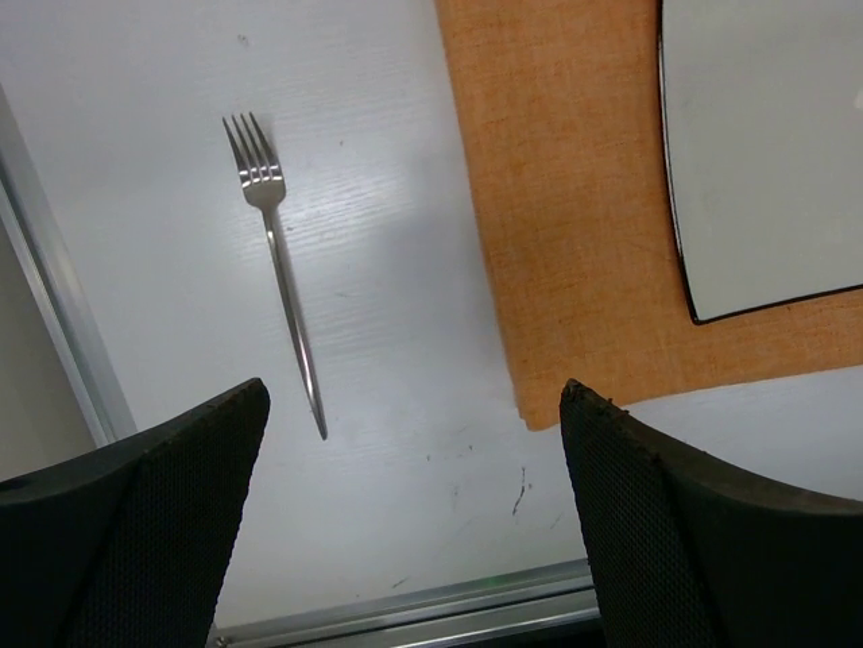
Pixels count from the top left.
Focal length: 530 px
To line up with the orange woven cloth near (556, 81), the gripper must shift right.
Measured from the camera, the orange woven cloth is 31.7 centimeters away.
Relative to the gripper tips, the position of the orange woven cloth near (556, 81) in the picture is higher.
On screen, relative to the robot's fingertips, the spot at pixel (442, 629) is lower.
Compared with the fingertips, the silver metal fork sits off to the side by 10.5 centimeters to the left.
